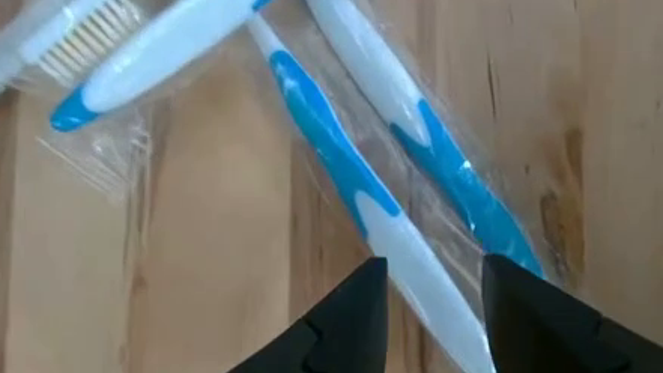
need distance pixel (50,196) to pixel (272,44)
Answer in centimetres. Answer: About 8.3cm, straight-line.
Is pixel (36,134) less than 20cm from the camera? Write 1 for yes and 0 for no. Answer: 1
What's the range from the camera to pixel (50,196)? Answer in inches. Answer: Around 6.3in.
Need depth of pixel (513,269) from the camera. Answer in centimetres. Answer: It's about 9.0cm away.
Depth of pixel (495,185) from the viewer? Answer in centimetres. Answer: It's 13.7cm away.
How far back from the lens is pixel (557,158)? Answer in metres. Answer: Roughly 0.134m from the viewpoint.
